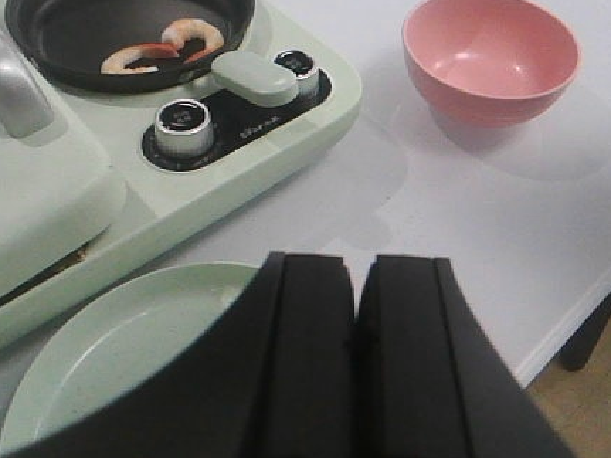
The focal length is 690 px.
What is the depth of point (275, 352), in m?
0.09
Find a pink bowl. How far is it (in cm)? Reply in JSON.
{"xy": [492, 58], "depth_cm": 57.9}
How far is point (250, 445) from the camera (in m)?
0.07
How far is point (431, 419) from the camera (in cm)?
7.5
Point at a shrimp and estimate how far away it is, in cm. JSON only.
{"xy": [180, 30], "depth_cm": 49.2}
